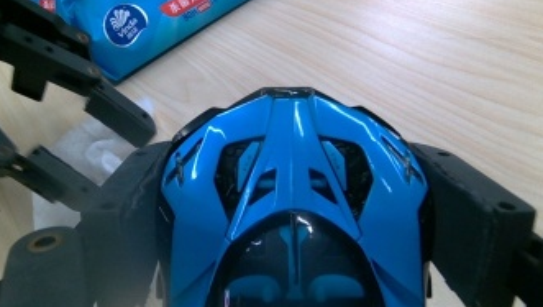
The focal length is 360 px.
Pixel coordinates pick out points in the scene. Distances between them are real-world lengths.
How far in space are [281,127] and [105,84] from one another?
0.485ft

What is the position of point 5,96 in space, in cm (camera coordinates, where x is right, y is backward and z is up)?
(-23.0, -29.5, 5.0)

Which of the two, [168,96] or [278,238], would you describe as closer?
[278,238]

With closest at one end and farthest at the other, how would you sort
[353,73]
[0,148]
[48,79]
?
1. [0,148]
2. [48,79]
3. [353,73]

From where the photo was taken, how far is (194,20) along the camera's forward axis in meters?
0.296

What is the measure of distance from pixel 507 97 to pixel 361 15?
12.6 centimetres

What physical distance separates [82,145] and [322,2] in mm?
225

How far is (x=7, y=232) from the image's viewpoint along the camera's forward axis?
205mm

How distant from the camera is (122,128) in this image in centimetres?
20.1

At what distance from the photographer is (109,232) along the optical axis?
6.3 cm

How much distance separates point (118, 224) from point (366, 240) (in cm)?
4.7

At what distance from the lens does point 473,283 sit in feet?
0.240

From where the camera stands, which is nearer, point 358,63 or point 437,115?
point 437,115

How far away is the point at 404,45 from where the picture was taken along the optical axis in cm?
25.5

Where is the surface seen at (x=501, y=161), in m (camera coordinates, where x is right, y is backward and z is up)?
(0.117, -0.187, -0.004)

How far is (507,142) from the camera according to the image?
19.3 cm

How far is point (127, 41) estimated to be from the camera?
0.876 feet

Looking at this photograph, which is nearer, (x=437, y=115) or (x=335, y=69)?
(x=437, y=115)

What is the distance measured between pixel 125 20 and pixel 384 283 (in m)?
0.269

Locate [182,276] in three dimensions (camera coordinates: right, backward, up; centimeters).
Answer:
(-1.8, -7.1, -2.4)

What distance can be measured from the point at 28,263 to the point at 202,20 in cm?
28.1

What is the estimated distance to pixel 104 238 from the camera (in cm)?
6.3

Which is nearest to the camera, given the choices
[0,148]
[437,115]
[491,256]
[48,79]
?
[491,256]
